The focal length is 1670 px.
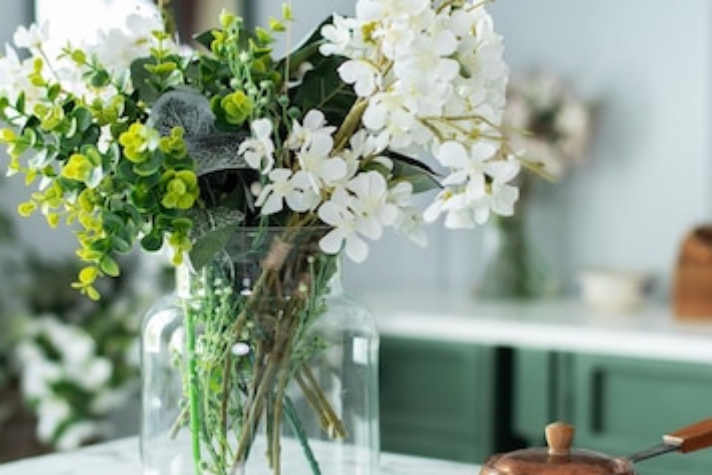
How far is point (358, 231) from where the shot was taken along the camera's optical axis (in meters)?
1.51

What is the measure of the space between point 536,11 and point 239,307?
2544 millimetres

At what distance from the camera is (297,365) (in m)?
1.57

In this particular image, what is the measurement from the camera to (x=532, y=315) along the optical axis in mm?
3500

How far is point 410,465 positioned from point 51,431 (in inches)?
60.1

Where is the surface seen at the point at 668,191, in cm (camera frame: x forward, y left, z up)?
(379, -71, 10)

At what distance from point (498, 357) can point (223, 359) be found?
6.15 ft

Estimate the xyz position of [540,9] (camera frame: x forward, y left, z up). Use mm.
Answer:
(3955, -436, 540)

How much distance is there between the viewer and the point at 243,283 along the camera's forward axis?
1547 millimetres

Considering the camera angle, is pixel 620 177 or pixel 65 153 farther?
pixel 620 177

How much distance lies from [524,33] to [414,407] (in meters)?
1.00

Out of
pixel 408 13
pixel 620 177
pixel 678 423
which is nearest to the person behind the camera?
pixel 408 13

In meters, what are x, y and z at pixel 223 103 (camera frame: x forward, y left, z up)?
(1.50, 0.12, 0.12)

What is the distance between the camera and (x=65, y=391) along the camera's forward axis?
3.43m

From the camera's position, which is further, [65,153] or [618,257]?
[618,257]

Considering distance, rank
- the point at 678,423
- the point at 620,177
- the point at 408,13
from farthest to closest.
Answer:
the point at 620,177 > the point at 678,423 > the point at 408,13

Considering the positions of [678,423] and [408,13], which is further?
[678,423]

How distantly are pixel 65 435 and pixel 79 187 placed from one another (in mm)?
2016

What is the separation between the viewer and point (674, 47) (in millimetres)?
3757

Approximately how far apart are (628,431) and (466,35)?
1843 millimetres

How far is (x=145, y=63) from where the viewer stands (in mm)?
1553

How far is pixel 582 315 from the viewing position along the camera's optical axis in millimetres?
3495

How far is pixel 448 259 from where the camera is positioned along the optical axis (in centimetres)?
415
